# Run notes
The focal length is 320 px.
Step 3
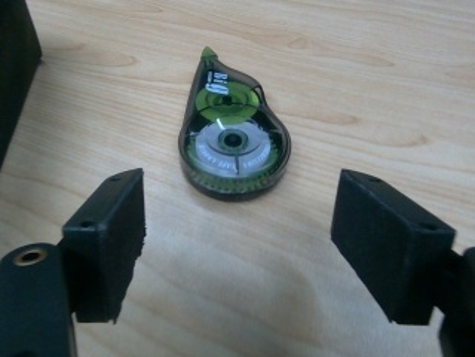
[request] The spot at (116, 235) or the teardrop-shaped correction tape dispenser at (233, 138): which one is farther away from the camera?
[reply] the teardrop-shaped correction tape dispenser at (233, 138)
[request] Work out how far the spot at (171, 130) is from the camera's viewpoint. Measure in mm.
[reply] ~162 millimetres
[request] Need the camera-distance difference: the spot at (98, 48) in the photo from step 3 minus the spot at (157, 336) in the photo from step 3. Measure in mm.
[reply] ~99 millimetres
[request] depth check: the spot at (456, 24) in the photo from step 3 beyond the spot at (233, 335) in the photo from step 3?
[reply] yes
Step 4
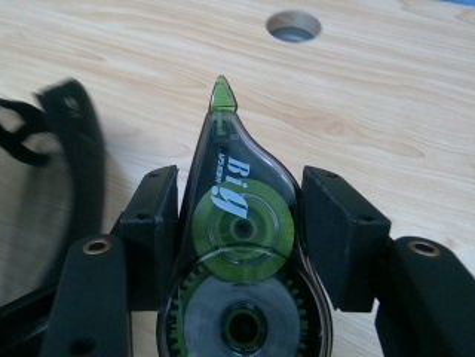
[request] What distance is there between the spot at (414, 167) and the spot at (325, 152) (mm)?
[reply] ~56 millimetres
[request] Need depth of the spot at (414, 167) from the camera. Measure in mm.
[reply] ~220 millimetres
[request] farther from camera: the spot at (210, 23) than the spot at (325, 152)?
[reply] yes
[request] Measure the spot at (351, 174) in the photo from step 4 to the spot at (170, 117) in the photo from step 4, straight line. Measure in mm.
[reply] ~133 millimetres
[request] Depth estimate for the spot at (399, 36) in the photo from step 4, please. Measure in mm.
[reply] ~294 millimetres
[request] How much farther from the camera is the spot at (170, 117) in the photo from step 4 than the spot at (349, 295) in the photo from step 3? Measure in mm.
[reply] 119 millimetres
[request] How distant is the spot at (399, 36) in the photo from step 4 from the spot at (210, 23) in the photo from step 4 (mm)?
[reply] ~169 millimetres
